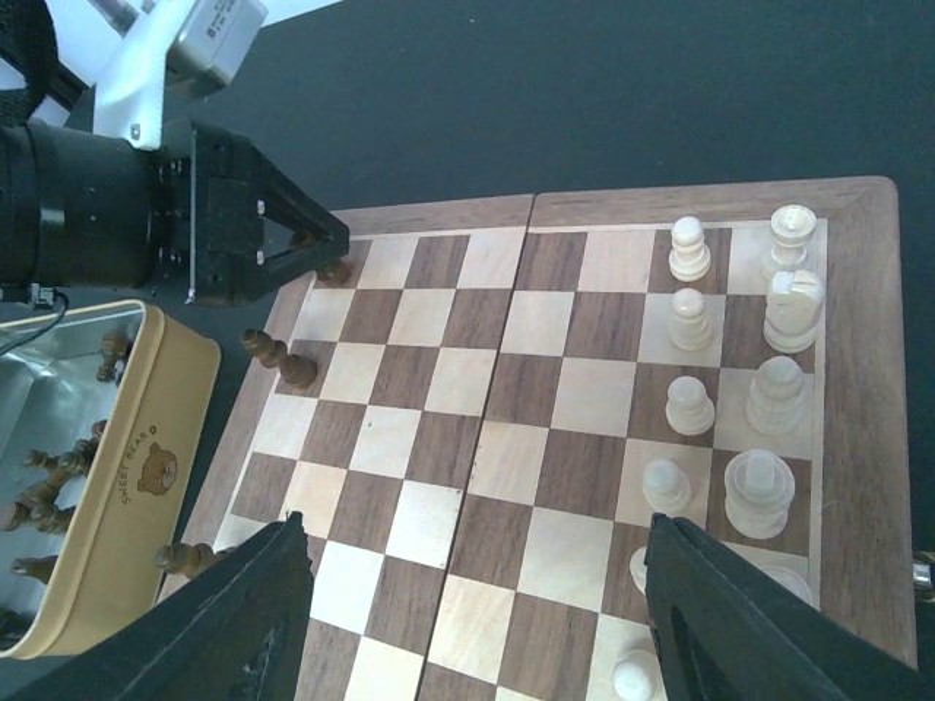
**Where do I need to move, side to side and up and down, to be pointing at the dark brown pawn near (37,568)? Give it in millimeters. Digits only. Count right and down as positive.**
-231, 163

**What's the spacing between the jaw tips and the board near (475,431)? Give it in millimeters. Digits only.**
140

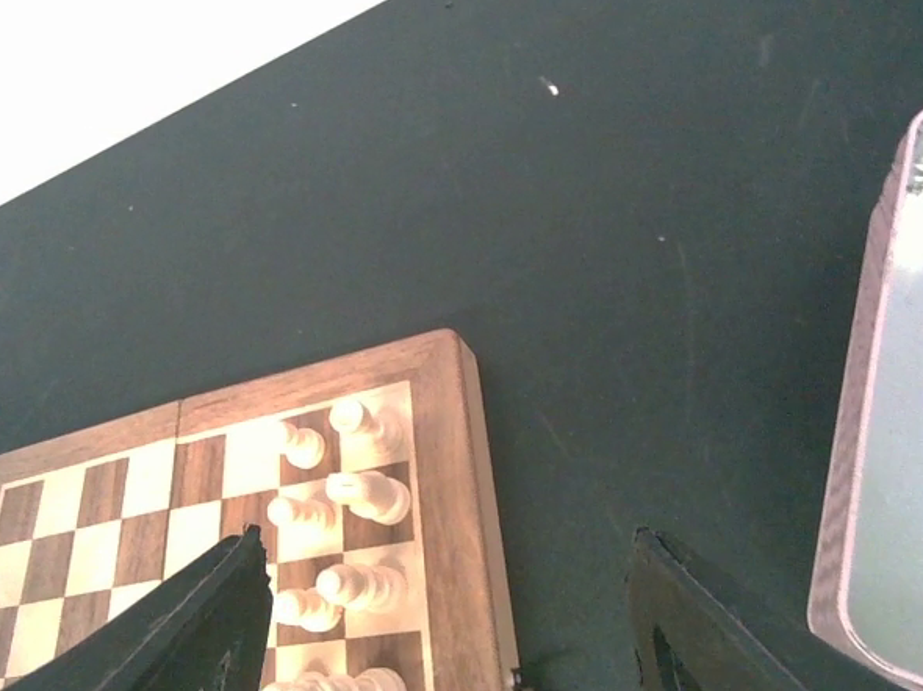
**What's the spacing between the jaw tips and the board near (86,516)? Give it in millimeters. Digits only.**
263

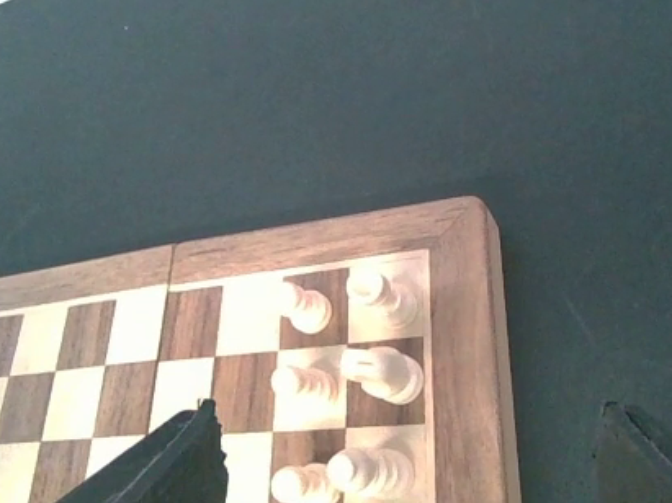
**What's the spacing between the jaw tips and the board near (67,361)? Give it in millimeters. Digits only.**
246

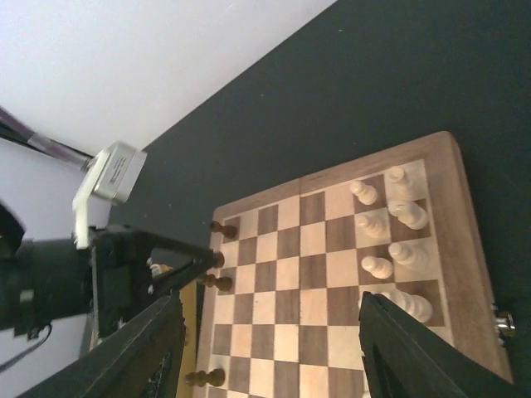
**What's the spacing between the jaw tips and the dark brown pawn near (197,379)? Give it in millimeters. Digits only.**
258

